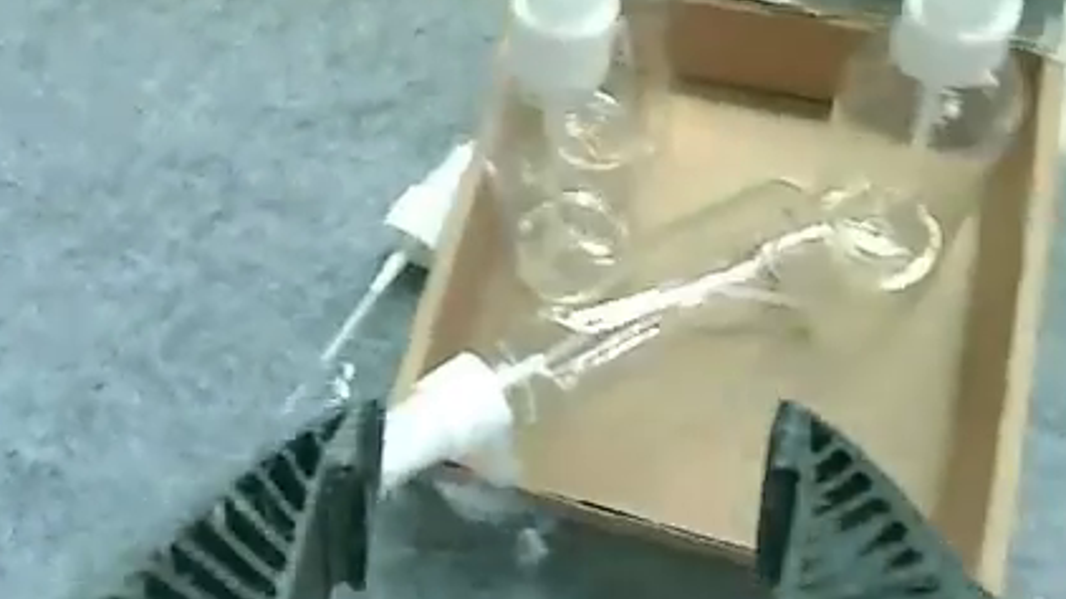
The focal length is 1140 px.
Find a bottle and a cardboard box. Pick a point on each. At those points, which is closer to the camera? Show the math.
Bottle: at (925, 117), depth ≈ 25.6 cm
Cardboard box: at (663, 463), depth ≈ 32.0 cm
Depths: 25.6 < 32.0
Closer: bottle
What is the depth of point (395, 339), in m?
0.347
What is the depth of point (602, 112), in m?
0.273
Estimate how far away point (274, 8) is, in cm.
40.9
